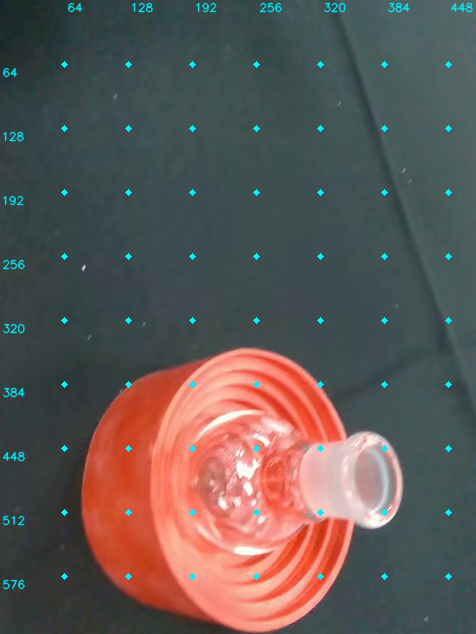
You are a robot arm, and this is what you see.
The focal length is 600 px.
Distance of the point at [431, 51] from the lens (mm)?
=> 473
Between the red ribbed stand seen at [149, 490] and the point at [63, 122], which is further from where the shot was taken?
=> point at [63, 122]
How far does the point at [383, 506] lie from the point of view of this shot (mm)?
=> 178
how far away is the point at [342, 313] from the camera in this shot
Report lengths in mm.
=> 337
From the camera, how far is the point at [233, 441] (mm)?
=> 214
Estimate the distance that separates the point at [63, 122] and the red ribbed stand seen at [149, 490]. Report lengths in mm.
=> 154
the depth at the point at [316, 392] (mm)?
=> 238
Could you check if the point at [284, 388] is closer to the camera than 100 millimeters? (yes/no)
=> no
